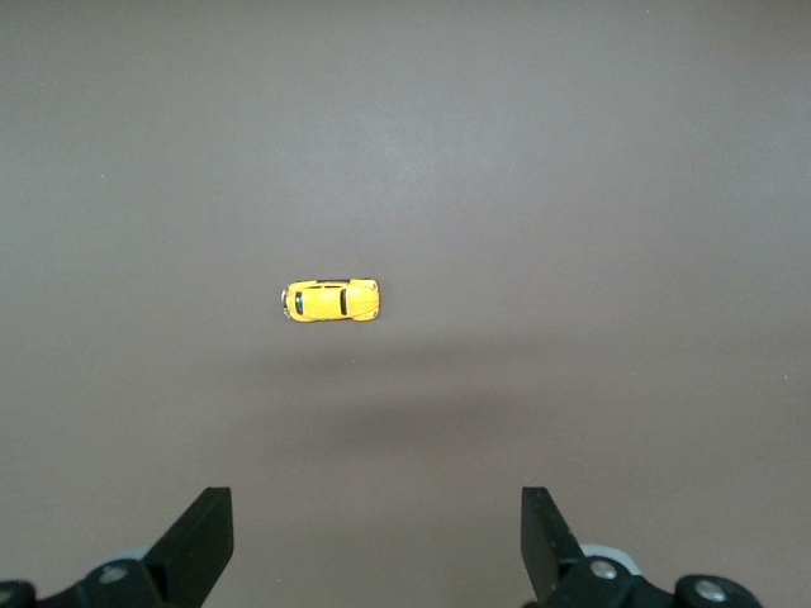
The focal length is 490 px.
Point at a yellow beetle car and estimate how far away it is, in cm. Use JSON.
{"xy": [327, 298], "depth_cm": 53.9}
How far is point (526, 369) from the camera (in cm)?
58.8
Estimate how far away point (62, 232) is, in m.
0.56
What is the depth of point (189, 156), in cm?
54.6
